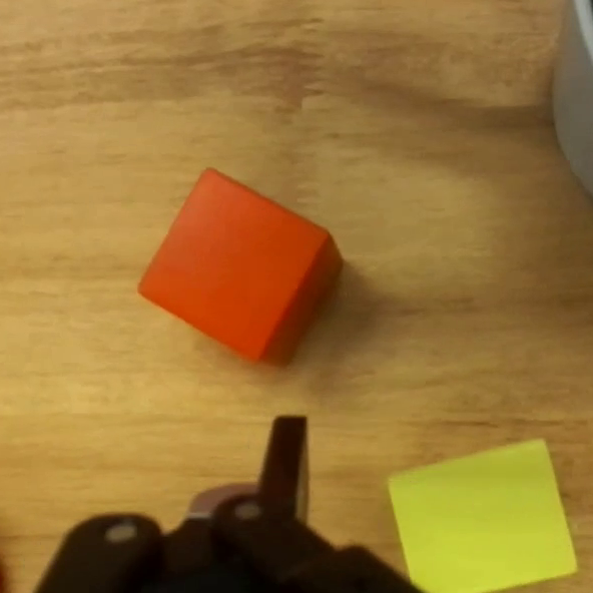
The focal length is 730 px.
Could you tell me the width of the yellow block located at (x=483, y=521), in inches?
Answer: 1.3
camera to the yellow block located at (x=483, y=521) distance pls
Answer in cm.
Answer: 15.1
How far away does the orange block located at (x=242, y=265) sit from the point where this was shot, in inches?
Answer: 6.3
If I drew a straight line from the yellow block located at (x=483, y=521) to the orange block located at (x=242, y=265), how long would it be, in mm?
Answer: 74
